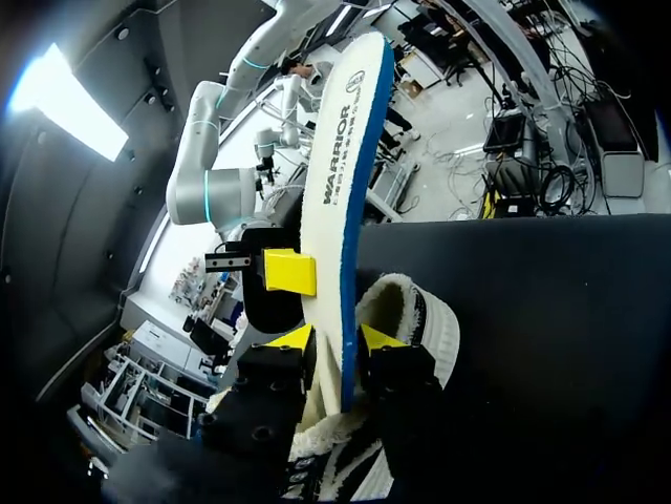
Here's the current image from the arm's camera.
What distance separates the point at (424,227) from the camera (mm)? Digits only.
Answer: 219
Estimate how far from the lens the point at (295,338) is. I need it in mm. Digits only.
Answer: 104
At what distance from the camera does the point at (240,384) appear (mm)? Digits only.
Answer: 70
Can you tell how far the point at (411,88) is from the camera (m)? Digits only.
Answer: 3.285
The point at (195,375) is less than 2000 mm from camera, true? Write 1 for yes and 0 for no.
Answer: 0
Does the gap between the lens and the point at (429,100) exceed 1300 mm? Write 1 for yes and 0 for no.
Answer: 1
